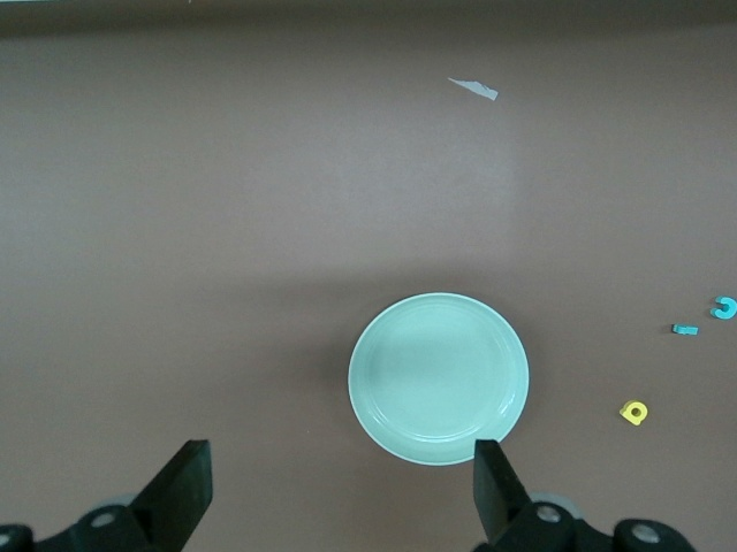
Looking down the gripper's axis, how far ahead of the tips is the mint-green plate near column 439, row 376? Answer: about 340 millimeters
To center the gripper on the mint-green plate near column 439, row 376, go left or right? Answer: right
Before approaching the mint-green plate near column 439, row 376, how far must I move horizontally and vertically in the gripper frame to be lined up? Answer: 86 millimeters to the right and 77 millimeters down
